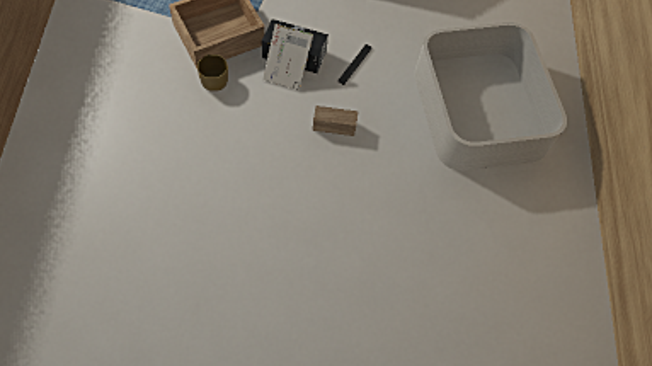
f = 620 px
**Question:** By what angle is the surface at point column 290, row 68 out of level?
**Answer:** 46°

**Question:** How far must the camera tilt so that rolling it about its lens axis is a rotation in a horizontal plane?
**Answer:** 29°

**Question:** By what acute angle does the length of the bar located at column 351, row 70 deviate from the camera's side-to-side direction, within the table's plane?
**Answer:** 58°

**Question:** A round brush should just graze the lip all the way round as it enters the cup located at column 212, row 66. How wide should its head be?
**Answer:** 0.05 meters

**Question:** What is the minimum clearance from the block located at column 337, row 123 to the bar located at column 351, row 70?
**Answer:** 0.07 meters

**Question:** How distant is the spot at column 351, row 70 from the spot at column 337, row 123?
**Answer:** 0.13 meters

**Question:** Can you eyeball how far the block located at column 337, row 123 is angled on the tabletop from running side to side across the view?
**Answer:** 7°

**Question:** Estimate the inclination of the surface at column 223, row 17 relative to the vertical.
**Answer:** 89°

